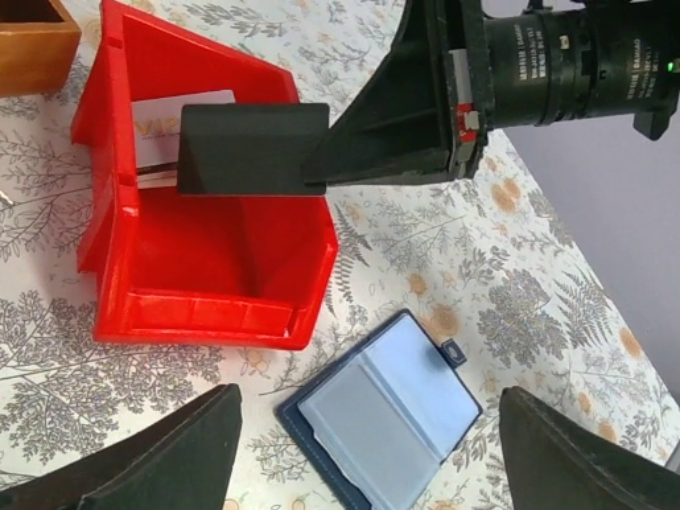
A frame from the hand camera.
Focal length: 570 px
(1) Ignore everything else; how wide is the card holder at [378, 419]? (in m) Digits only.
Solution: 0.101
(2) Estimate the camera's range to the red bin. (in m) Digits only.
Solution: 0.357
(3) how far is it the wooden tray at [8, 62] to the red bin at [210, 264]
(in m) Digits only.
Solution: 0.151
